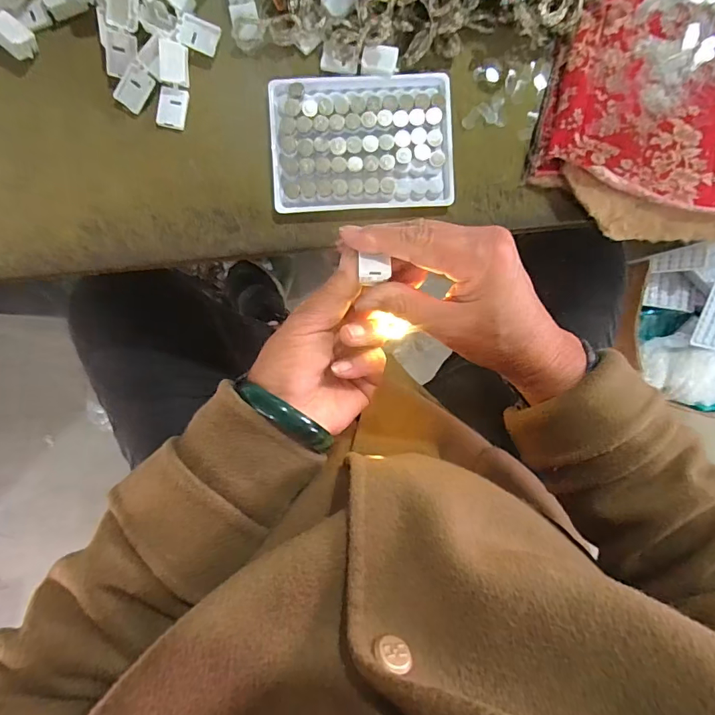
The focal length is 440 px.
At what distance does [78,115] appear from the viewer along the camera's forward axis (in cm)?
31.0

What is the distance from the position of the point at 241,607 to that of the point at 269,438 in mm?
85

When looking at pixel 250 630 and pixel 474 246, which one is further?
pixel 474 246

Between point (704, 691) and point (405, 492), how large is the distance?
5.01 inches

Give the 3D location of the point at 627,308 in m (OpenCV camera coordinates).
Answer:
(0.455, -0.083, 0.738)

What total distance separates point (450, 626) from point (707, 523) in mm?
179

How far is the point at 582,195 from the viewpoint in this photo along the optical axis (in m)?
0.307

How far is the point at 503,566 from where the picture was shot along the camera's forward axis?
0.629 feet

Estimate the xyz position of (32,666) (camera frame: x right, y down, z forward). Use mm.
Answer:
(-166, 158, 224)

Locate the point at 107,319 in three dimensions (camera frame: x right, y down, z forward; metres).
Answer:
(-0.223, -0.034, 0.391)

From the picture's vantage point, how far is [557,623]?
0.580ft

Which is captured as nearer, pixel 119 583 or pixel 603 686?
pixel 603 686

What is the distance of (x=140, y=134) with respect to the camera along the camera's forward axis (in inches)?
12.39

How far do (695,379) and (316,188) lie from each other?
2.436 ft

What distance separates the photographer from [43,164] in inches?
12.20

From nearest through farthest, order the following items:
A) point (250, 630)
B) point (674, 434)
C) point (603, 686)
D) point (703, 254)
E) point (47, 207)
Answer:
point (603, 686)
point (250, 630)
point (674, 434)
point (47, 207)
point (703, 254)

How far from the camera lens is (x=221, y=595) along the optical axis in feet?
0.636

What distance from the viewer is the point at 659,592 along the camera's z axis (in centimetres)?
26.6

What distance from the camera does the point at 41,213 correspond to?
311mm

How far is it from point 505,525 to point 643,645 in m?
0.077

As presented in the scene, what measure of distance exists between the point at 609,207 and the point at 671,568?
0.238m

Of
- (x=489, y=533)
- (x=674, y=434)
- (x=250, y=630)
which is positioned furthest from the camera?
(x=674, y=434)

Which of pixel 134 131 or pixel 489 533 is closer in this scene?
pixel 489 533
